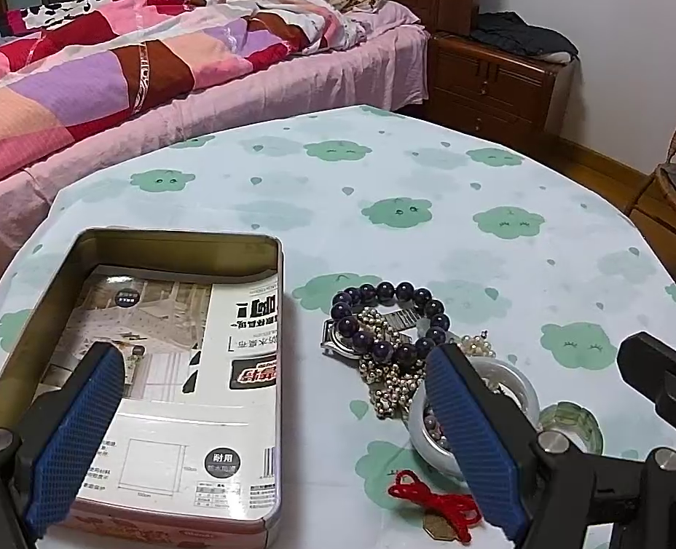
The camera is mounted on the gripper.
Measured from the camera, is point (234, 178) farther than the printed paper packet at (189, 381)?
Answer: Yep
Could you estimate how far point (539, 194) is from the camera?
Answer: 43.1 cm
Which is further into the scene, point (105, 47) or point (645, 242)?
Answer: Point (105, 47)
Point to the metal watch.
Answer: (333, 333)
